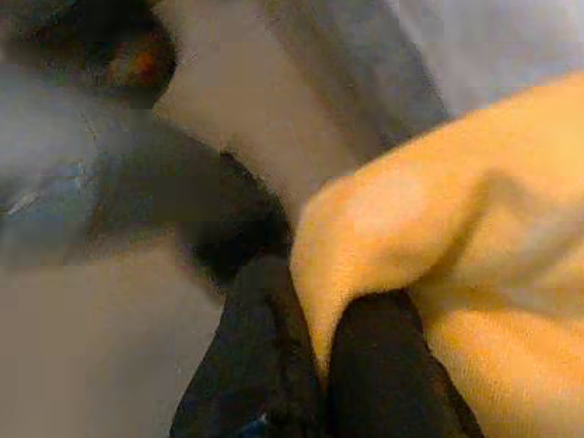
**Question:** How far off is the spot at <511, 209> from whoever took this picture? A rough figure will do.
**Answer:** ~74 millimetres

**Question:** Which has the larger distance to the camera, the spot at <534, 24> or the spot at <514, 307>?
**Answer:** the spot at <534, 24>

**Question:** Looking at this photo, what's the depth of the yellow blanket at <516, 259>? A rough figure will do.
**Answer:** ~76 millimetres

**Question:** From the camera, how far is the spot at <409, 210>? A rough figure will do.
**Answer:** ~71 millimetres

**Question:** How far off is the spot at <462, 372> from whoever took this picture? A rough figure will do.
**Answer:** ~81 millimetres

